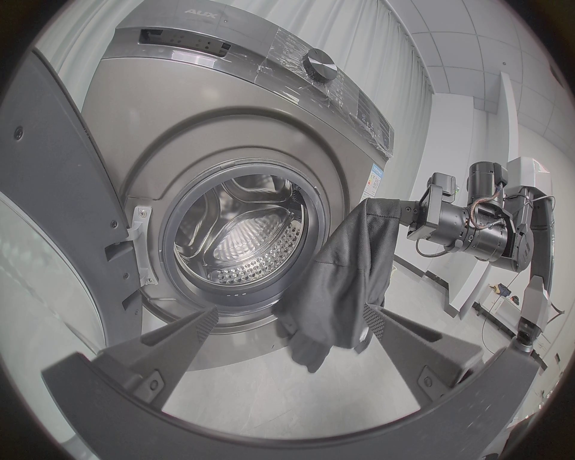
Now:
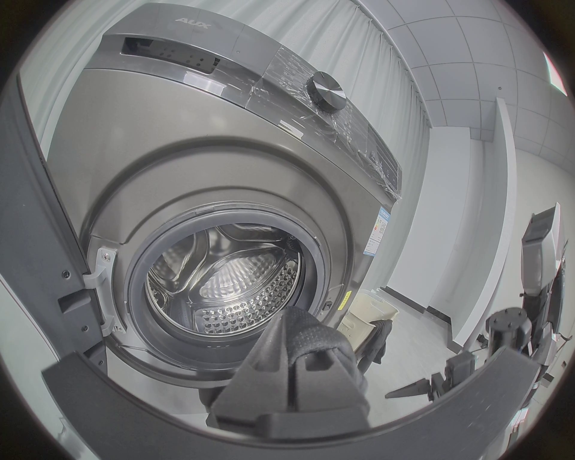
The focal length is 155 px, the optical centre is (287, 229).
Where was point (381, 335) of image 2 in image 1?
[379, 287]
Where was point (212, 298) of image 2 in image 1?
[225, 259]
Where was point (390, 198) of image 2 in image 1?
[382, 156]
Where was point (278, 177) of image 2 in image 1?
[283, 137]
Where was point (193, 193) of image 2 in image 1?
[216, 152]
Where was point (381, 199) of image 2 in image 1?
[373, 156]
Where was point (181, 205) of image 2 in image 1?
[207, 163]
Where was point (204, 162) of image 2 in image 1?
[224, 128]
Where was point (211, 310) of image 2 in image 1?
[225, 270]
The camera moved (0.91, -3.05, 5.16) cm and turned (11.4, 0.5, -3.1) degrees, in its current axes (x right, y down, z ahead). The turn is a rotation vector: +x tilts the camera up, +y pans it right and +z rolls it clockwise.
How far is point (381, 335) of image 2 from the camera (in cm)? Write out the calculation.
In image 1: (379, 287)
Lens distortion: too large to triangulate
Depth ≈ 47.6 cm
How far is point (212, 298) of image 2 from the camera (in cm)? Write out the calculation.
In image 1: (225, 259)
Lens distortion: too large to triangulate
Depth ≈ 49.3 cm
